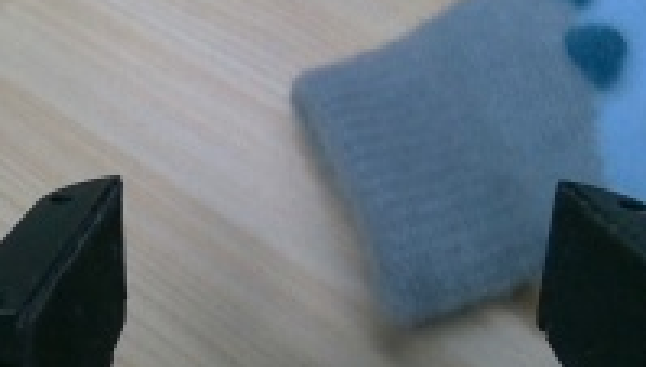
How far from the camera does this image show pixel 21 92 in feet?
0.547

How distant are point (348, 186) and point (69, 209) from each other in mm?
64

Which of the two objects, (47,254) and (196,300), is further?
(196,300)

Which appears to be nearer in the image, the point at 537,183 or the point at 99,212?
the point at 99,212

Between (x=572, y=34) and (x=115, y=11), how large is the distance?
10.8 centimetres

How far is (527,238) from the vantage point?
5.15 inches

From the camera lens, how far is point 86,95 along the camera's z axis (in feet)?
0.541

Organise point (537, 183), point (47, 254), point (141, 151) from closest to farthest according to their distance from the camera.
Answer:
1. point (47, 254)
2. point (537, 183)
3. point (141, 151)

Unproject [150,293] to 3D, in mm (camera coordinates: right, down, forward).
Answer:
(-35, 22, 142)

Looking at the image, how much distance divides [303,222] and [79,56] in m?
0.073

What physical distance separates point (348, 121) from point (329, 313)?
3.8 centimetres

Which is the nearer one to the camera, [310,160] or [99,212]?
[99,212]

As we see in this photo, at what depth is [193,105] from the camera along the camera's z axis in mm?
162

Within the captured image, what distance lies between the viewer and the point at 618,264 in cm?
8.2

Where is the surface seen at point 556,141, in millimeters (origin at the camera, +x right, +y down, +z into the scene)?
(44, -8, 137)

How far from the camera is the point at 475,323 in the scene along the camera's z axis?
0.447 feet

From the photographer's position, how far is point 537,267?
0.433 feet

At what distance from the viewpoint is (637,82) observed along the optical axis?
0.143 meters

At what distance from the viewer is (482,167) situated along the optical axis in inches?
5.31

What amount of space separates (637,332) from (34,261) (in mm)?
65

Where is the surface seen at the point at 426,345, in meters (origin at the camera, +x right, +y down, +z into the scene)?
(0.019, 0.030, 0.135)

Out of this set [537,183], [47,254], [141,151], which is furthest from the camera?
[141,151]
